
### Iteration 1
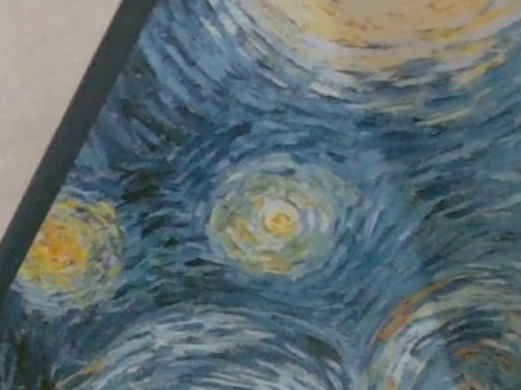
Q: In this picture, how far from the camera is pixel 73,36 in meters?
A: 0.144 metres

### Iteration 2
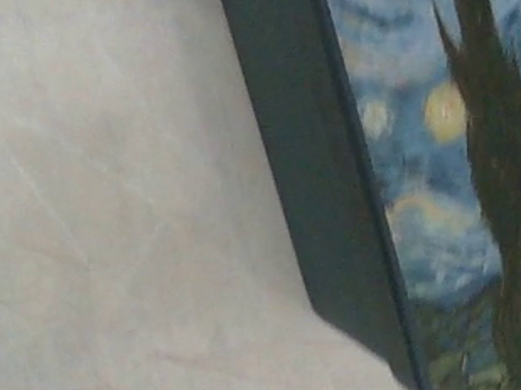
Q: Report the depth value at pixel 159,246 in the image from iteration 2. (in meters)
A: 0.197 metres
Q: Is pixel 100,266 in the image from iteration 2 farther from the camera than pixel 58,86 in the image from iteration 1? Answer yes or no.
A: yes
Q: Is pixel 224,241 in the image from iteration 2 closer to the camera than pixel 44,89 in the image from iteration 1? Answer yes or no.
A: no
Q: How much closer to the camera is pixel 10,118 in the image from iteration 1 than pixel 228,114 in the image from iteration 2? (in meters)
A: 0.048 metres
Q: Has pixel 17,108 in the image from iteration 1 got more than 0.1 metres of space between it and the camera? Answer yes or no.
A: yes
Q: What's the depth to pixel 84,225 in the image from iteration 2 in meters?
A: 0.191 metres
